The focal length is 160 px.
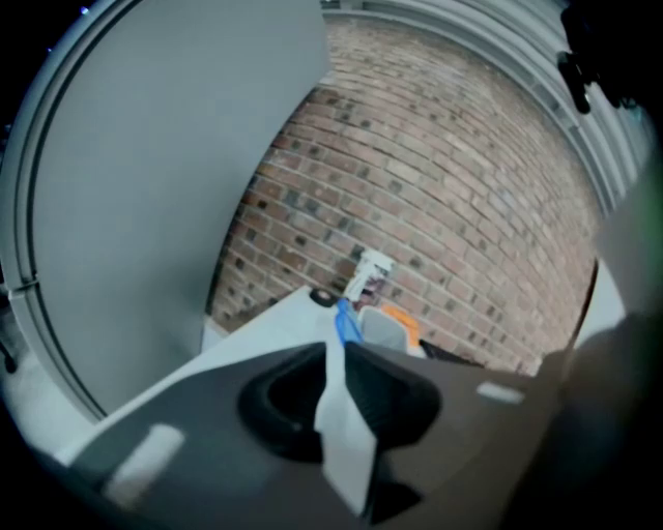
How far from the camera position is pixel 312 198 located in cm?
46.3

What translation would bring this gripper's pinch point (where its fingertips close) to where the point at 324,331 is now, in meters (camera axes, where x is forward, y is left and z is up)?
(0.175, 0.022, -0.076)

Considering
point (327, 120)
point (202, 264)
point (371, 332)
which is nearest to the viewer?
point (371, 332)

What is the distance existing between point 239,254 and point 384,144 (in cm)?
61.9

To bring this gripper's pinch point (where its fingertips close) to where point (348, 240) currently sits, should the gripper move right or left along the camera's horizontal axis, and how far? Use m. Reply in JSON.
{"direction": "right", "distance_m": 0.042}

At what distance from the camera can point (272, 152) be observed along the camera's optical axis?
0.464 meters

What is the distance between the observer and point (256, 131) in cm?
32.2

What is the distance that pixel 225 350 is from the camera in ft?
0.479

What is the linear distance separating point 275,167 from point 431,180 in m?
0.516

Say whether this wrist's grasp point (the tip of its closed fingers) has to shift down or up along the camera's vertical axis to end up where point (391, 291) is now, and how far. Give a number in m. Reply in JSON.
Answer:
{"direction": "down", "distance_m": 0.030}

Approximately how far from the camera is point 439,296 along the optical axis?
1.440 feet

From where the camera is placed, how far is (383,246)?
0.449m

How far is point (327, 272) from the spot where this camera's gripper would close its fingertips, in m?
0.370

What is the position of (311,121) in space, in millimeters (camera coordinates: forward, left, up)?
(436, 73, 506)

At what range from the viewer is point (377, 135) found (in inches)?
16.32

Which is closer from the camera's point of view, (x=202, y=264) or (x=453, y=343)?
(x=202, y=264)

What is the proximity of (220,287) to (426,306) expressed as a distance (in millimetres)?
755

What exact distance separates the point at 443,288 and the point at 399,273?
0.532 ft

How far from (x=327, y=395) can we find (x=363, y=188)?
1.613 feet

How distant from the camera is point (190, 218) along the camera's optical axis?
292 mm

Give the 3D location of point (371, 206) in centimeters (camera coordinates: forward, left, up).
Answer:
(44.3, -11.8, 17.3)

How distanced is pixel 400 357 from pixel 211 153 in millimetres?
461

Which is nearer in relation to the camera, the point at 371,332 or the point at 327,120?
the point at 371,332

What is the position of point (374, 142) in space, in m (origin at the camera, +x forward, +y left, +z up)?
(0.419, -0.137, 0.394)

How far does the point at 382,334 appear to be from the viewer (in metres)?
0.263

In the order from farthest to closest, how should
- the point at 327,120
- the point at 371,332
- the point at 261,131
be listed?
the point at 327,120, the point at 261,131, the point at 371,332
